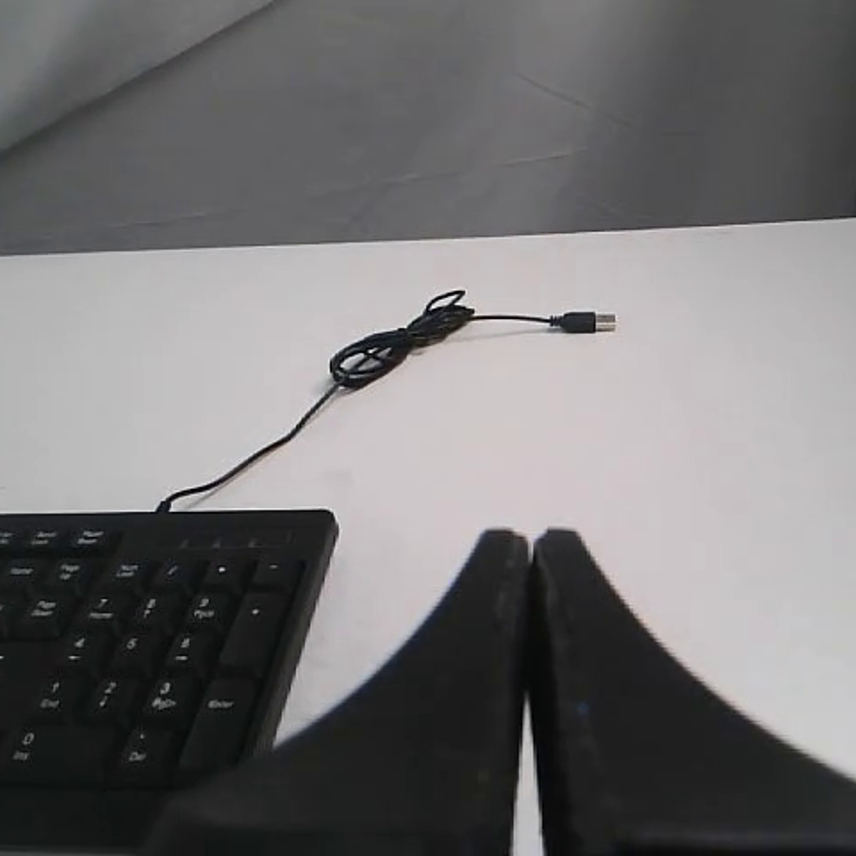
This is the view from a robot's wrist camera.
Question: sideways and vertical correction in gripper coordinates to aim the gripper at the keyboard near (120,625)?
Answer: 14.7 centimeters left, 12.2 centimeters down

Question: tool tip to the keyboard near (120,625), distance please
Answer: approx. 26.2 centimeters

